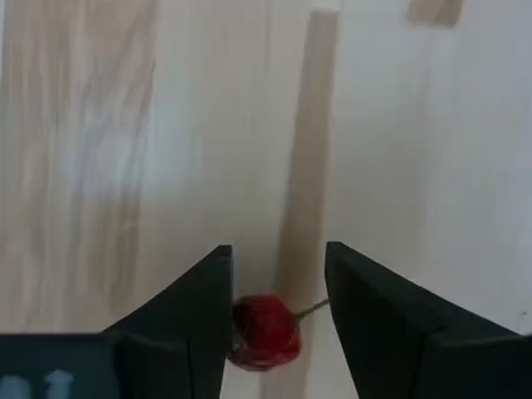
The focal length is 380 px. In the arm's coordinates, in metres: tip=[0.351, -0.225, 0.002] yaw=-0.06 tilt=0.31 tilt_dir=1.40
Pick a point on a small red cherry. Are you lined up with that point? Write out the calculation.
Small red cherry: at (266, 327)
Going straight down, the gripper lands at: (275, 255)
Error right in the picture ≈ -0.004 m
Error up in the picture ≈ -0.016 m
Picture right, in the arm's axes = (cos(yaw), sin(yaw)) = (cos(-0.06), sin(-0.06)) = (0.998, -0.060)
Picture up, in the arm's axes = (-sin(yaw), cos(yaw)) = (0.060, 0.998)
Move = error right × picture right + error up × picture up = -0.004 × (0.998, -0.060) + (-0.016) × (0.060, 0.998) = (-0.005, -0.016) m
Goal = tip + move = (0.351, -0.225) + (-0.005, -0.016) = (0.346, -0.241) m
Length of the move = √((-0.005)² + (-0.016)²) = 0.017 m
Lined up (within 0.02 m)? 0.017 < 0.02, so yes
